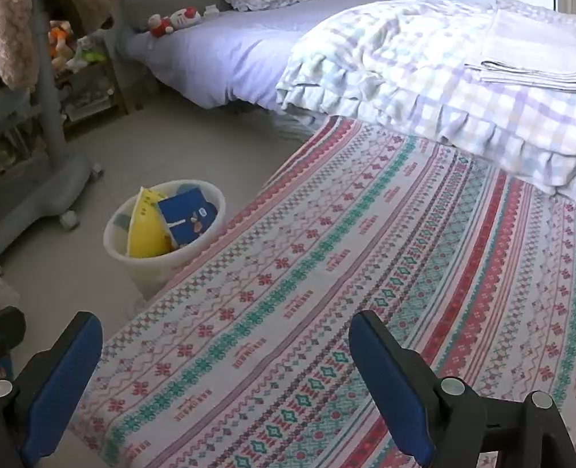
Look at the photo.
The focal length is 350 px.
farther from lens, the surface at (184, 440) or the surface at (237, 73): the surface at (237, 73)
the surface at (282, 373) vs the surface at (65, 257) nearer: the surface at (282, 373)
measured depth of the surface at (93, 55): 138 centimeters
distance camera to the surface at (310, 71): 61 centimeters
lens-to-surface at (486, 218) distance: 41 centimeters
